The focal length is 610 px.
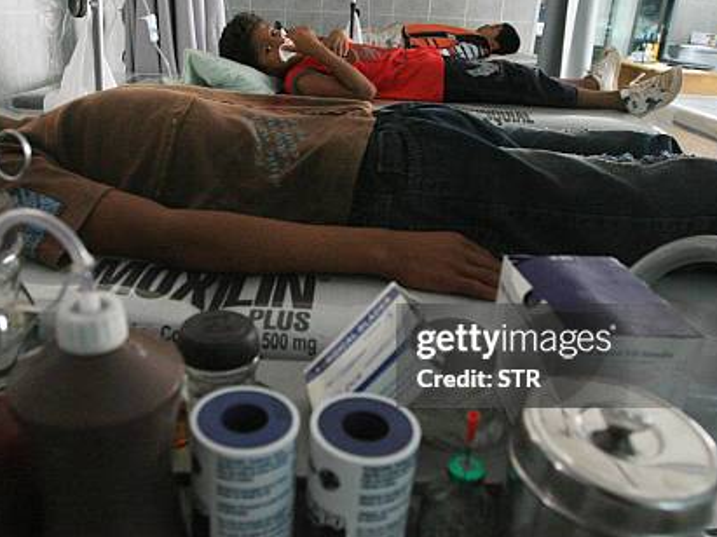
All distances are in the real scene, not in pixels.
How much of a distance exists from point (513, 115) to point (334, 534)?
1.73 m

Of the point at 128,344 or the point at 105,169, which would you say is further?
the point at 105,169

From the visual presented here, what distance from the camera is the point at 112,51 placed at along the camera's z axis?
7.45 ft

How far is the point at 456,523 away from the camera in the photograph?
44 centimetres

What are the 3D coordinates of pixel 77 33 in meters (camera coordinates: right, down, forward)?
(-0.86, -0.72, 1.78)

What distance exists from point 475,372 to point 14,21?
1.63 m

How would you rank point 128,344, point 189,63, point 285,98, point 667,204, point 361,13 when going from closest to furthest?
point 128,344 < point 667,204 < point 285,98 < point 189,63 < point 361,13

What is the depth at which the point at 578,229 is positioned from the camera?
88cm

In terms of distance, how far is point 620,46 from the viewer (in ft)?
13.3

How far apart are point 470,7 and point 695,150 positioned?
1287mm

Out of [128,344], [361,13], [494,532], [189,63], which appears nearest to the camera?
[128,344]

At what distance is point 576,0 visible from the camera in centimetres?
305

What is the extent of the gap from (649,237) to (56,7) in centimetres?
177

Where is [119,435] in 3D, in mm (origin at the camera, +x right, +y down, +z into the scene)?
(-124, 86, 312)

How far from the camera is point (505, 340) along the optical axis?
0.57 m

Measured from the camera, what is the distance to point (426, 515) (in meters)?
0.45

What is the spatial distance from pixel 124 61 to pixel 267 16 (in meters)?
1.34

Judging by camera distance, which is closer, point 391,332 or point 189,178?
point 391,332

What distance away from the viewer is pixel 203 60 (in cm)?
183

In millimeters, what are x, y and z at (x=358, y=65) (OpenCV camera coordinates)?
(-2, -750, 2238)

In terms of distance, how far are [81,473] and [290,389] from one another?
0.32 metres

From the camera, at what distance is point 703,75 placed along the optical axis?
3617 millimetres

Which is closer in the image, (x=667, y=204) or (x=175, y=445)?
(x=175, y=445)
